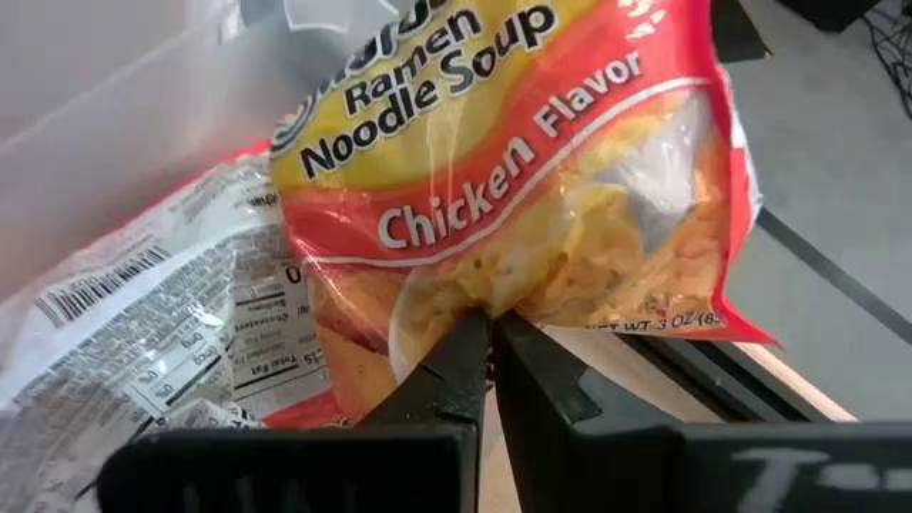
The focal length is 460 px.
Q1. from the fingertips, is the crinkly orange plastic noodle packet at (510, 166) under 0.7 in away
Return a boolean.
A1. False

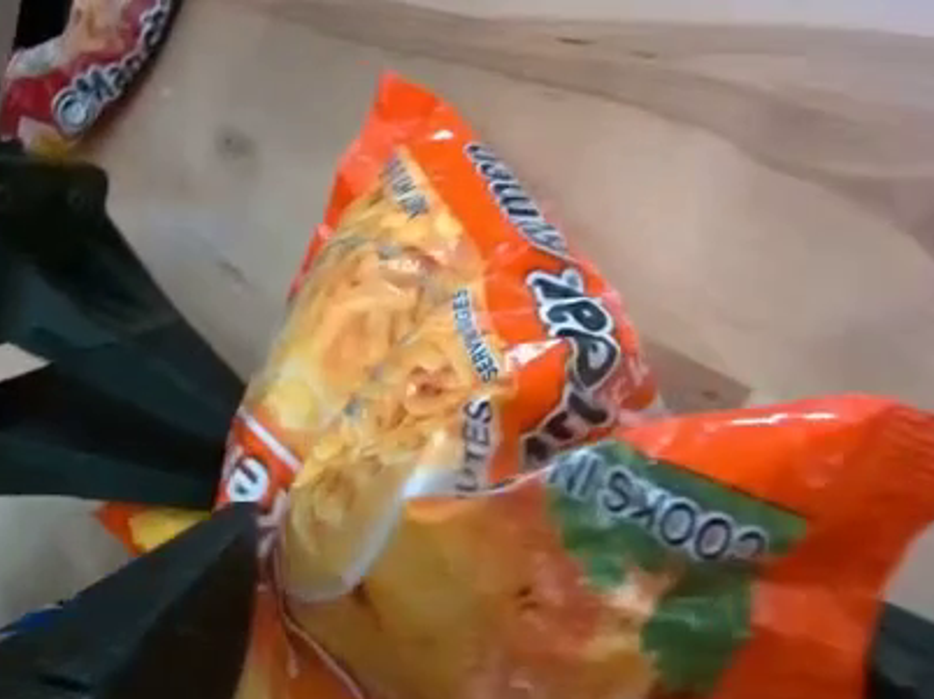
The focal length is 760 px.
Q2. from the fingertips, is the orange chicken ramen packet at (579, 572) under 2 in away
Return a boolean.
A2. True

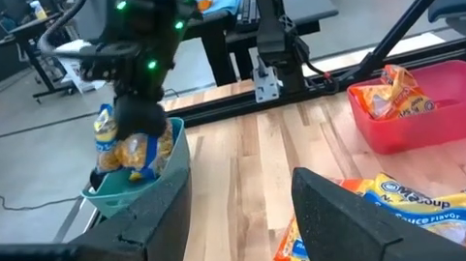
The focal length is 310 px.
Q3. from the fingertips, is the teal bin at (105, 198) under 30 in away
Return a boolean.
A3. True

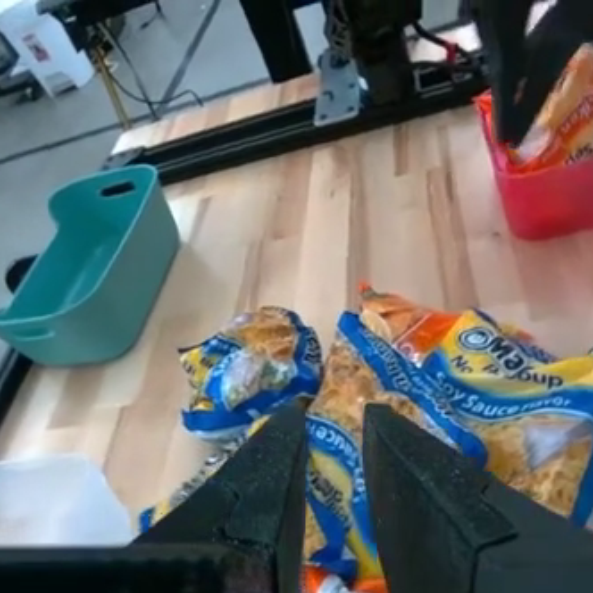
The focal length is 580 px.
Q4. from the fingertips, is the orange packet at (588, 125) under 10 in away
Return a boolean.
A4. False

